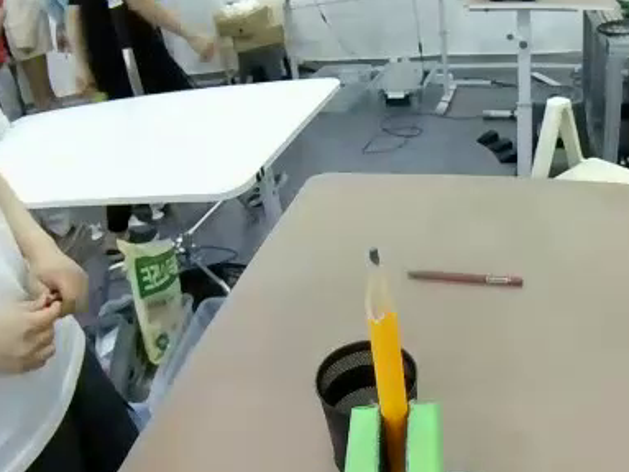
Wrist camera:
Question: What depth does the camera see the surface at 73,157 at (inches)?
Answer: I'd estimate 52.8 inches.

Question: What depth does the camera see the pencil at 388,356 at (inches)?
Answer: I'd estimate 5.9 inches.

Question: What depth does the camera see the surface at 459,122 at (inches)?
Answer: I'd estimate 130.2 inches.

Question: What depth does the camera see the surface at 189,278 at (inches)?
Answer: I'd estimate 86.0 inches.

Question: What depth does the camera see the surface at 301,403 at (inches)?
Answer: I'd estimate 22.9 inches.

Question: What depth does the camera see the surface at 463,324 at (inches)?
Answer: I'd estimate 24.9 inches.

